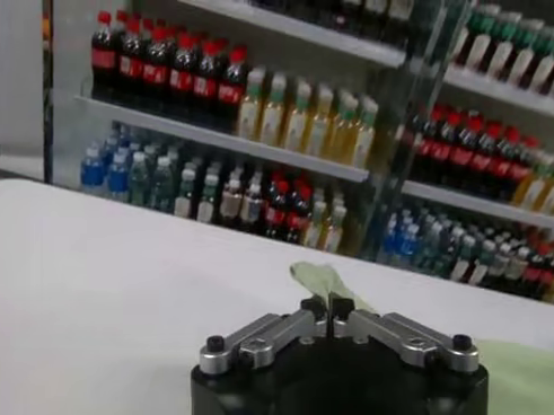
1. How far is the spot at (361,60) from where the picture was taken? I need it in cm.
That's 133.9 cm.
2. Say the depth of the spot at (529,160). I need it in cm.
The spot at (529,160) sits about 116.3 cm away.
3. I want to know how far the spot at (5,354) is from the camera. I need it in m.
It's about 0.257 m away.
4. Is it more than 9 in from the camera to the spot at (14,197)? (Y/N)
Y.
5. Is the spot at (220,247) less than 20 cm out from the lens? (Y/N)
N.
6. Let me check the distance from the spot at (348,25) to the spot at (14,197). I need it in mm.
I get 960 mm.
